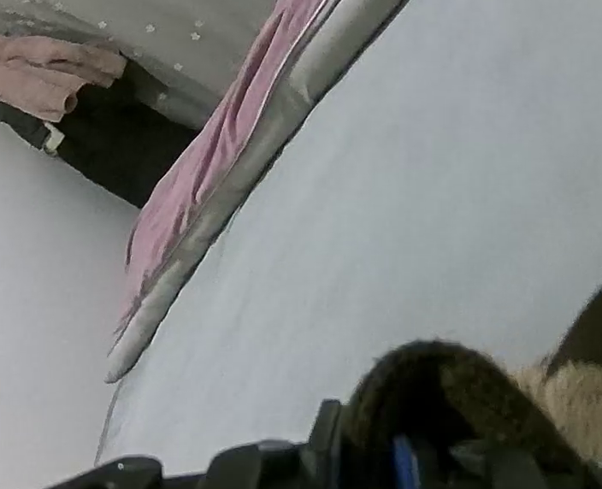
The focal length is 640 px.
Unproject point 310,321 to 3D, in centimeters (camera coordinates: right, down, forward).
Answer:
(0.9, 7.0, 57.8)

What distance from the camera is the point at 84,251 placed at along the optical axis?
2477mm

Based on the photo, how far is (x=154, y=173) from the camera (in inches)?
100.56

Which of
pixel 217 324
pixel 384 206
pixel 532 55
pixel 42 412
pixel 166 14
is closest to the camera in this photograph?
pixel 532 55

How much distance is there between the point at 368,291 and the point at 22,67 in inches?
92.84

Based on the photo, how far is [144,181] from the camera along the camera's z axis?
2571mm

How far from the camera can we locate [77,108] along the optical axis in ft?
7.979

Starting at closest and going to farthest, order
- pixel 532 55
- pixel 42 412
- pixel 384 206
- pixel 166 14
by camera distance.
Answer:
pixel 532 55 < pixel 384 206 < pixel 42 412 < pixel 166 14

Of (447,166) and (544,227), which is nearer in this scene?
(544,227)

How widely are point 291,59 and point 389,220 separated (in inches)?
19.03

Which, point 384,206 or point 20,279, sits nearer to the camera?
point 384,206

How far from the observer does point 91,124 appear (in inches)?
97.10

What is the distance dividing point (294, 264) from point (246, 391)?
0.481 ft

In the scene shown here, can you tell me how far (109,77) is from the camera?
8.083 ft

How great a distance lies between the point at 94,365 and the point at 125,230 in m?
0.646

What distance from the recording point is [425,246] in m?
0.444

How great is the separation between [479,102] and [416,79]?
0.517ft

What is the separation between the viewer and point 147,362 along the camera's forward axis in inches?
51.80

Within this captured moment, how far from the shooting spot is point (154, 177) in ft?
8.386

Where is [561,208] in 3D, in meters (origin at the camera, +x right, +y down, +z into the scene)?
(0.138, -0.020, 0.320)

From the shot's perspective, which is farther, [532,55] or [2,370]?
[2,370]

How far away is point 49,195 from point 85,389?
0.865 m

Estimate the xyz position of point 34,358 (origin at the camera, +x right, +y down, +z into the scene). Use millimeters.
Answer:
(-965, 397, 2127)
